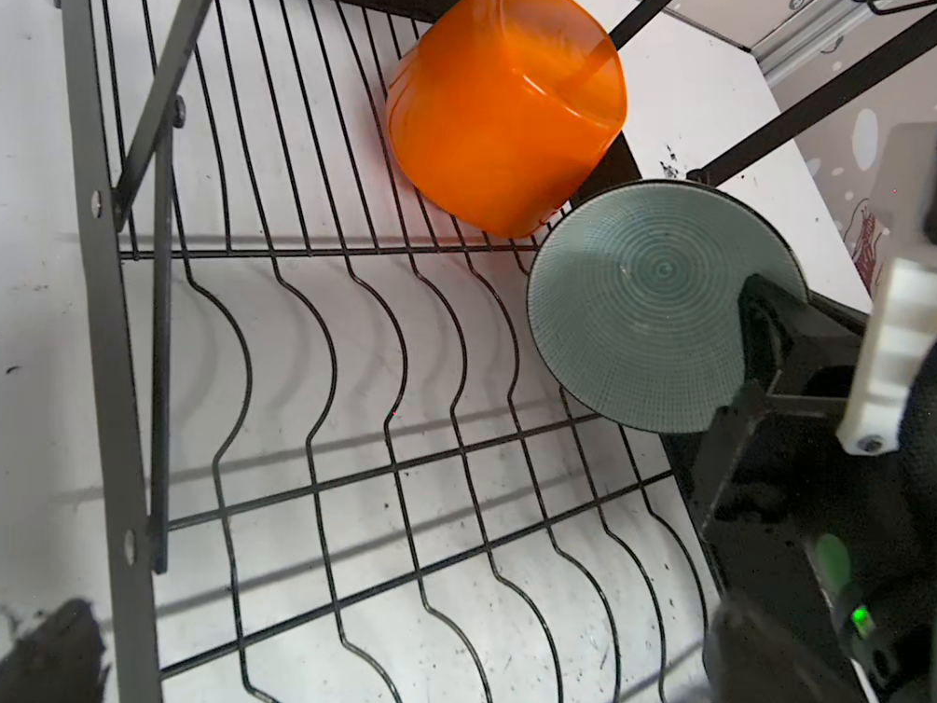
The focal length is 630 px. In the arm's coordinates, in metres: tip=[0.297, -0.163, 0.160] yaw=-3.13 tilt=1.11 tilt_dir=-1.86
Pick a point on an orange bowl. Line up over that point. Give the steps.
Orange bowl: at (509, 108)
Spot straight below the gripper: (155, 662)
Error right in the image ~ 0.093 m
Error up in the image ~ 0.196 m
Image right, in the arm's axes = (cos(yaw), sin(yaw)) = (cos(-3.13), sin(-3.13)) = (-1.000, -0.012)
Image up, in the arm's axes = (-sin(yaw), cos(yaw)) = (0.012, -1.000)
Move = error right * image right + error up * image up = 0.093 * (-1.000, -0.012) + 0.196 * (0.012, -1.000) = (-0.091, -0.197) m
Goal = tip + move = (0.297, -0.163) + (-0.091, -0.197) = (0.206, -0.360) m
Distance to move = sqrt((-0.091)**2 + (-0.197)**2) = 0.217 m
Lined up before moving (within 0.02 m)? 0.217 >= 0.02, so no
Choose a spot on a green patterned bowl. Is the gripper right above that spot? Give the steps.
Green patterned bowl: at (635, 309)
Spot straight below the gripper: (155, 662)
Error right in the image ~ 0.175 m
Error up in the image ~ 0.132 m
Image right, in the arm's axes = (cos(yaw), sin(yaw)) = (cos(-3.13), sin(-3.13)) = (-1.000, -0.012)
Image up, in the arm's axes = (-sin(yaw), cos(yaw)) = (0.012, -1.000)
Move = error right * image right + error up * image up = 0.175 * (-1.000, -0.012) + 0.132 * (0.012, -1.000) = (-0.173, -0.134) m
Goal = tip + move = (0.297, -0.163) + (-0.173, -0.134) = (0.124, -0.297) m
Distance to move = sqrt((-0.173)**2 + (-0.134)**2) = 0.219 m
Lined up (within 0.02 m)? 0.219 >= 0.02, so no
